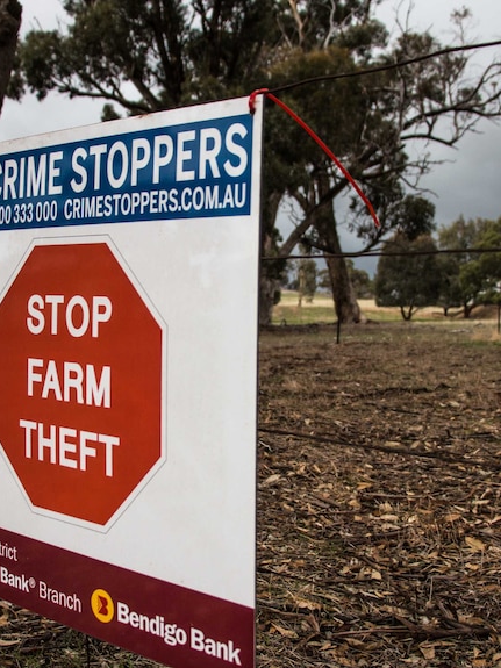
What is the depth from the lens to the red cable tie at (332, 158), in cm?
127.3
